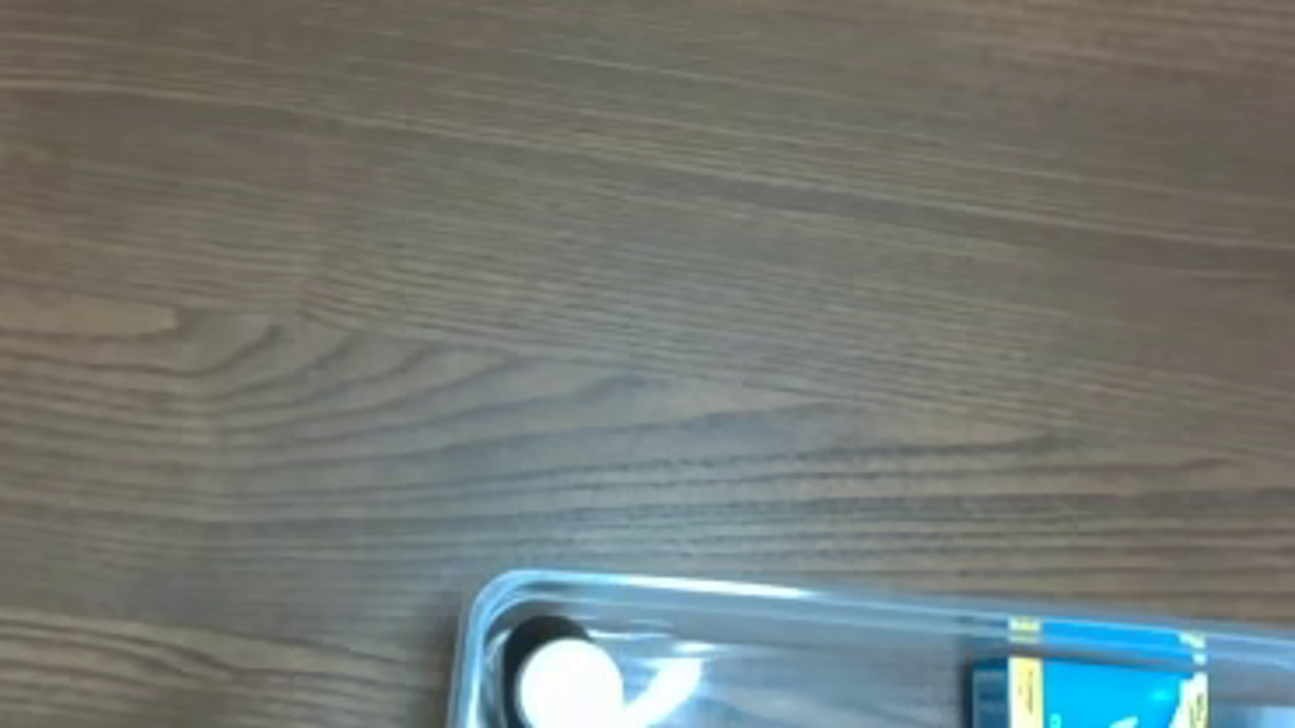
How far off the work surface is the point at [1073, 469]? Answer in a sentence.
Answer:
Relative to the work surface, the height of the point at [1073, 469] is 0.0 cm.
